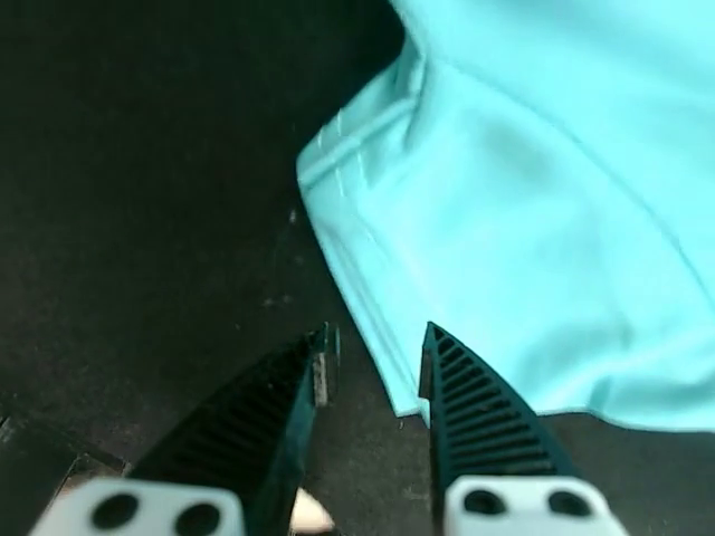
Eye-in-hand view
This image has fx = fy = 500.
What's the distance from my viewpoint to the surface at (298, 433) (centimeters)? Roughly is fine. Don't use digits. eleven centimetres
The surface at (560, 283) or the surface at (506, 401), farther from camera? the surface at (560, 283)
The surface at (606, 250) to the surface at (671, 472), how far (centimeters)? Roughly is fine. Don't use digits. eleven centimetres
Please determine how far apart the surface at (135, 369) and the surface at (506, 401) are. [centimeters] Roughly is fine. Don't use digits. fourteen centimetres
